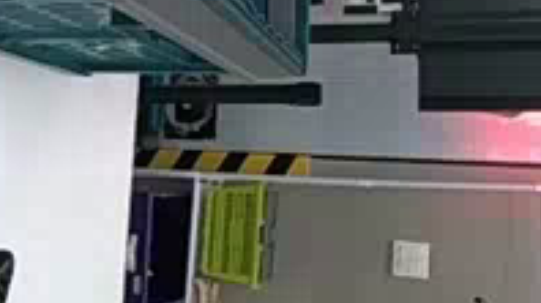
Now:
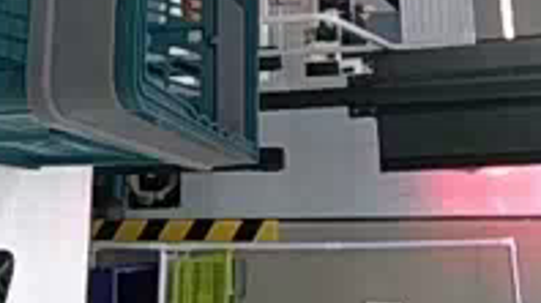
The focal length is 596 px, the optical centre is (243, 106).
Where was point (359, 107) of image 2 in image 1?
[402, 44]
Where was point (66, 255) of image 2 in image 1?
[110, 171]
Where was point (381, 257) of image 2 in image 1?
[412, 197]
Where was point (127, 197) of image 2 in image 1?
[162, 127]
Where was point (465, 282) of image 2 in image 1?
[495, 226]
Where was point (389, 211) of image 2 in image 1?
[423, 153]
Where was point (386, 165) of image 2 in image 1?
[425, 104]
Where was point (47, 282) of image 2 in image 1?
[95, 187]
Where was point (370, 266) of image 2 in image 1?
[400, 205]
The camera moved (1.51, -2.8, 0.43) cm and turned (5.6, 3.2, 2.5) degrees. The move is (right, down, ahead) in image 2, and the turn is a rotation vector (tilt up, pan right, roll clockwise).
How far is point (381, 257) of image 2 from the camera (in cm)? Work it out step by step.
Same point in image 1: (412, 197)
Lens distortion: small
Corrected for the turn = (412, 197) rotated by (-5.6, -3.2, -2.5) degrees = (385, 249)
Disparity in y = 249 − 257 = -8 px, too small to triangulate
Estimated depth ≈ 210.8 cm
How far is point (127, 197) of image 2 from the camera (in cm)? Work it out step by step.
Same point in image 1: (162, 127)
Lens distortion: small
Corrected for the turn = (162, 127) rotated by (-5.6, -3.2, -2.5) degrees = (129, 191)
Disparity in y = 191 − 197 = -6 px, too small to triangulate
Estimated depth ≈ 240.7 cm
